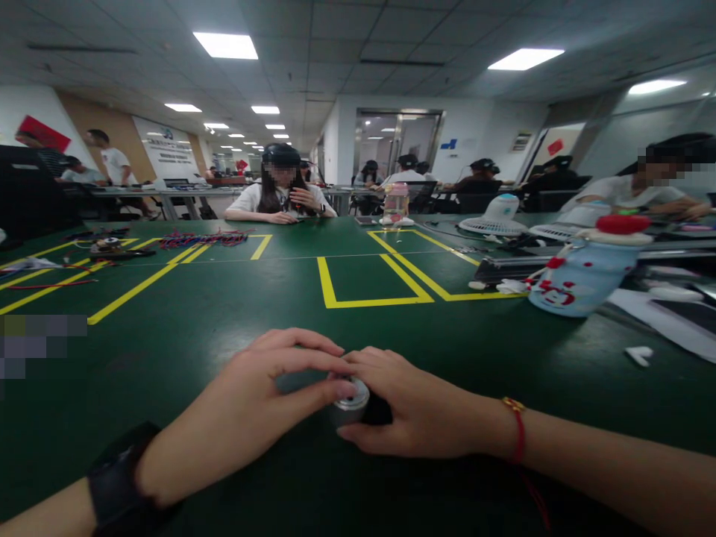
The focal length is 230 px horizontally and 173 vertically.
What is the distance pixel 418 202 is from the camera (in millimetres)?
2619

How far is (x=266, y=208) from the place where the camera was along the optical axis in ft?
3.761

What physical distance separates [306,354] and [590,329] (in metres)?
0.427

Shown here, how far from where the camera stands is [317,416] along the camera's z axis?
0.214 meters

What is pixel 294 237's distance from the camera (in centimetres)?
99.9

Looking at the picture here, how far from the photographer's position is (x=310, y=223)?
1.071 m

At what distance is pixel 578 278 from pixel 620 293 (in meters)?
0.225

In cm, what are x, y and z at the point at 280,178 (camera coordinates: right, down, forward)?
(-40.8, -62.2, 114.4)

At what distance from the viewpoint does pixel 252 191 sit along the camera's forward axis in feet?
3.827

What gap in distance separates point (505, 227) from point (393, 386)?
92.4cm

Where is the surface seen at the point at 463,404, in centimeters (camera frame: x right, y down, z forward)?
(8.1, 14.2, 19.4)

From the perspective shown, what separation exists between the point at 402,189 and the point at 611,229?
1.949 ft

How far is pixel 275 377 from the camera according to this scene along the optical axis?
14.9cm

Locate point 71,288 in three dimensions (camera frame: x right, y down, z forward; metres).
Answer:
(-0.587, 0.055, 0.401)

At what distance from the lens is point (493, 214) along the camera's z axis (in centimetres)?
89.5

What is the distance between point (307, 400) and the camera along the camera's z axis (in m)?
0.151
